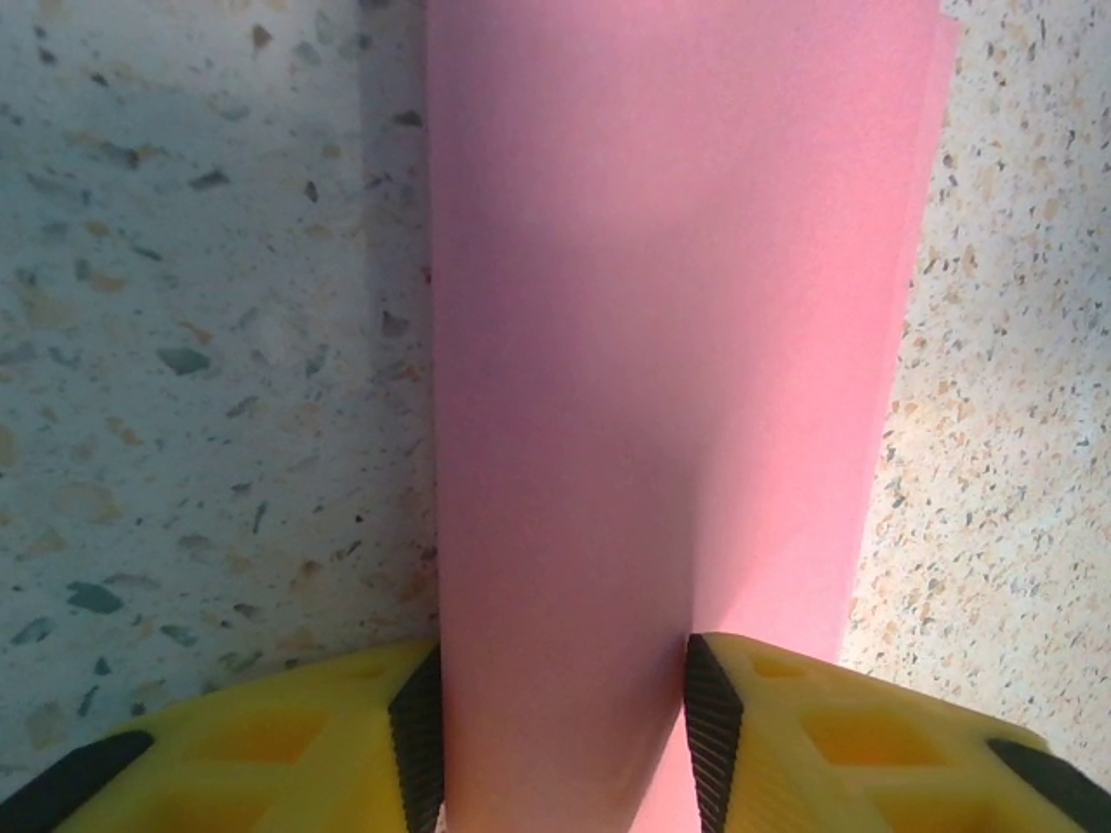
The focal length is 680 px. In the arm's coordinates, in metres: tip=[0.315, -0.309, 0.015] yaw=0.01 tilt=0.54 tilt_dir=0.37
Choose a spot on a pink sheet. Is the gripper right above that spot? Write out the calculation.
Pink sheet: at (681, 190)
Going straight down, the gripper lands at: (564, 663)
Offset right in the picture ~ 0.015 m
Offset up in the picture ~ 0.062 m
Picture right, in the arm's axes = (cos(yaw), sin(yaw)) = (cos(0.01), sin(0.01)) = (1.000, 0.010)
Picture up, in the arm's axes = (-sin(yaw), cos(yaw)) = (-0.010, 1.000)
Move = offset right * picture right + offset up * picture up = 0.015 * (1.000, 0.010) + 0.062 * (-0.010, 1.000) = (0.014, 0.062) m
Target = tip + move = (0.315, -0.309) + (0.014, 0.062) = (0.329, -0.247) m
Distance to move = sqrt(0.014**2 + 0.062**2) = 0.064 m
Lined up (within 0.02 m)? 0.064 >= 0.02, so no
